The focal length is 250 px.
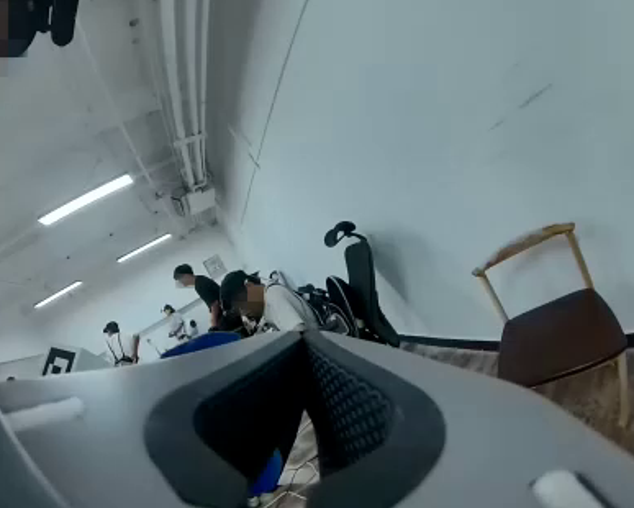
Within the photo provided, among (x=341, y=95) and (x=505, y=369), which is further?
(x=341, y=95)

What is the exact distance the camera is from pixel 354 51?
37.19 inches

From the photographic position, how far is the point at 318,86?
125.4 centimetres

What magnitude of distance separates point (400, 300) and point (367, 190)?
2.737ft

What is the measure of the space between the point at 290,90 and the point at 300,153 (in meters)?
0.47

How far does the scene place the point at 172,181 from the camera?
3.79 meters

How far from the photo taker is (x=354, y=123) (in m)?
1.23

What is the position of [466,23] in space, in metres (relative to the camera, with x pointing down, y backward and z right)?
(-0.756, -0.549, 0.525)

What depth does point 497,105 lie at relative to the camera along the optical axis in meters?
0.66

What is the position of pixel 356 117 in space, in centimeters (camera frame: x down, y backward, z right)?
(-72.7, -119.0, 21.7)

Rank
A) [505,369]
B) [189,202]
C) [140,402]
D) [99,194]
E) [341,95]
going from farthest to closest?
[189,202] > [99,194] > [341,95] > [505,369] > [140,402]

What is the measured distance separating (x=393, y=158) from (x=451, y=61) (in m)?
0.54

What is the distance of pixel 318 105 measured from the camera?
1350mm

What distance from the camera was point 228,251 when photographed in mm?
5795

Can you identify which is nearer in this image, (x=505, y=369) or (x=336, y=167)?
(x=505, y=369)

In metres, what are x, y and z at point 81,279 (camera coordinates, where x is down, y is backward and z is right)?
(0.741, -4.135, -5.041)

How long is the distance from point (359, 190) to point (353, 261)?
0.44 metres

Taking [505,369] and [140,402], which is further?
[505,369]

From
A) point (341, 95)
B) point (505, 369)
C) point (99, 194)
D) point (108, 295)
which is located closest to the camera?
point (505, 369)

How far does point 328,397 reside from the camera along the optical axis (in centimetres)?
9.6

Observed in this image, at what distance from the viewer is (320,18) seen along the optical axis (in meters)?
0.94

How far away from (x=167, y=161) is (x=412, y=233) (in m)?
3.87

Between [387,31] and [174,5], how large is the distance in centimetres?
142.3
